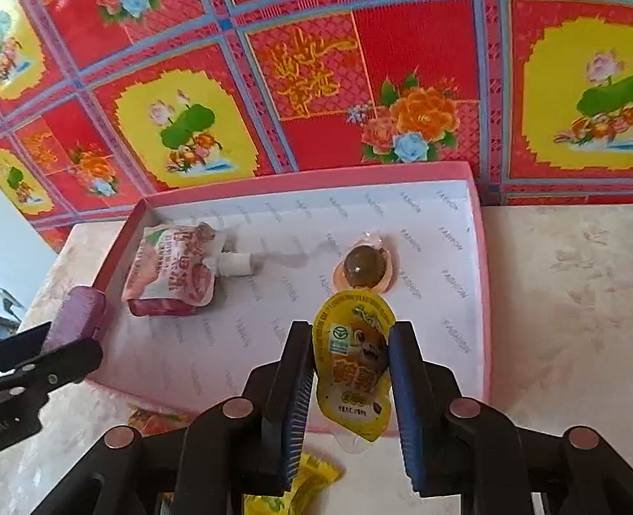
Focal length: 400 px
Distance between pixel 82,324 and pixel 269,117 please
Give it in cm. Roughly is fine. Format: JSON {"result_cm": 17}
Find the distance between pixel 39,329 and pixel 514,308. Give it in cm. Roughly is fine. Format: JSON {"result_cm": 29}
Please report the distance between the lens and pixel 82,324. Give it in cm. Roughly is fine. Format: JSON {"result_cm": 19}
Which of pixel 239,468 and pixel 537,338 is at the greater distance from the camera? Format: JSON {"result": "pixel 537,338"}
Pixel 239,468 and pixel 411,354: distance in cm? Roughly is fine. Format: JSON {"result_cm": 5}
